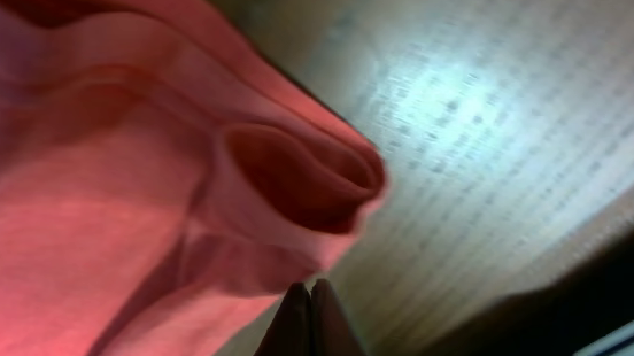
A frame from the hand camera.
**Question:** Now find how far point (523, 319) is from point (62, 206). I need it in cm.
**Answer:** I get 16.7 centimetres.

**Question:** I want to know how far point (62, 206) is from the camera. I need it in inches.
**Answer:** The depth is 3.9 inches.

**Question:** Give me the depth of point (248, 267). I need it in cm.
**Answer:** 9.8 centimetres from the camera.

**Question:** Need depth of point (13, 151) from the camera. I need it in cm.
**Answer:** Looks like 8.2 centimetres.

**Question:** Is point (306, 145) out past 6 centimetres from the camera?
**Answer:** yes

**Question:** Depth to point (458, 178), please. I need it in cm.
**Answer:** Point (458, 178) sits about 10.7 centimetres away.

